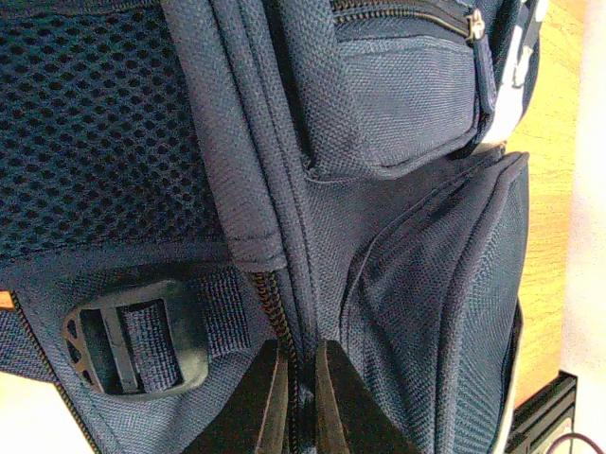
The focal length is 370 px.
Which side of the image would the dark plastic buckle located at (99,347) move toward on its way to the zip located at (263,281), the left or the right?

right

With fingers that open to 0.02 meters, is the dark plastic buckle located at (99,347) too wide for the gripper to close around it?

yep

